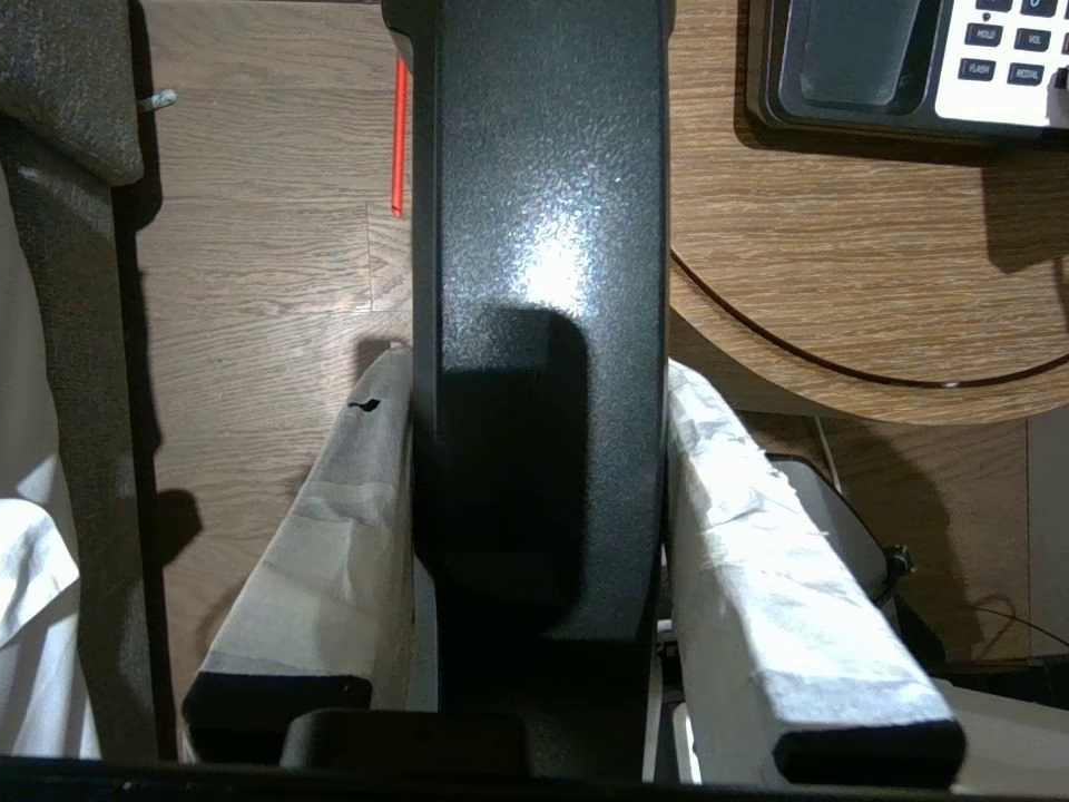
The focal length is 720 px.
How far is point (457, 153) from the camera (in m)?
0.110
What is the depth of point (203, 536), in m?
0.856
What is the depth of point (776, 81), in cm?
29.7
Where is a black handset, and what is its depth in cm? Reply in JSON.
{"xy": [537, 224], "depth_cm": 11.0}
